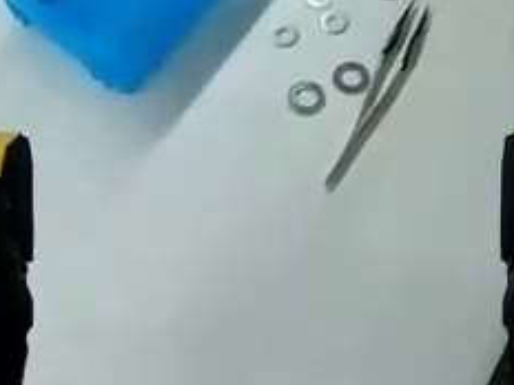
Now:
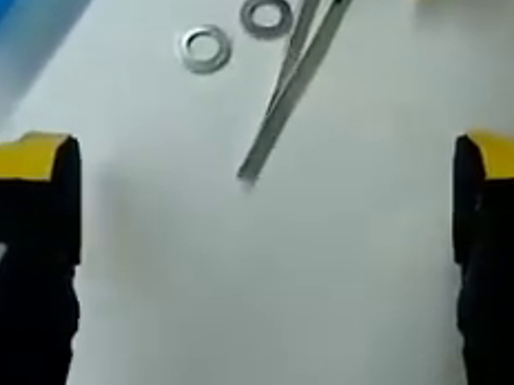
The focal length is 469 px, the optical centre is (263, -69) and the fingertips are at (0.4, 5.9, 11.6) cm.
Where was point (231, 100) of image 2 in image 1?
[323, 135]
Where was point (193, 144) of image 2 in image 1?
[295, 163]
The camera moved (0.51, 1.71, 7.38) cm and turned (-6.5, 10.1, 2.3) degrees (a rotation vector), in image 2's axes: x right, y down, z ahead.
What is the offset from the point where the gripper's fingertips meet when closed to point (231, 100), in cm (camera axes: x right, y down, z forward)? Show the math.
In image 1: (323, 135)
Lens distortion: too large to triangulate
Estimated depth ~ 14.8 cm
Right of the camera ~ -1.1 cm
Down from the camera ~ 5.6 cm
Offset = (right, down, depth) - fingertips = (-1.1, 5.6, 14.8) - (0.4, 5.9, 11.6) = (-1.5, -0.3, 3.2) cm
If I closed now, would that point be between the fingertips? no
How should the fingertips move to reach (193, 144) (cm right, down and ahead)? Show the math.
In image 1: (295, 163)
Lens distortion: too large to triangulate
Estimated depth ~ 13.7 cm
Right of the camera ~ -2.2 cm
Down from the camera ~ 6.8 cm
Offset = (right, down, depth) - fingertips = (-2.2, 6.8, 13.7) - (0.4, 5.9, 11.6) = (-2.6, 0.9, 2.1) cm
If I closed now, would that point be between the fingertips? no
